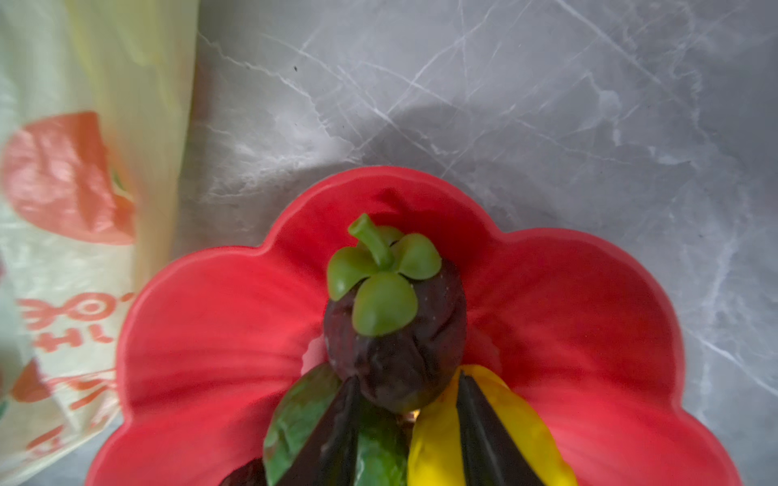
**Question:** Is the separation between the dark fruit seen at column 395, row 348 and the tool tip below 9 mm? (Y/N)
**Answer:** N

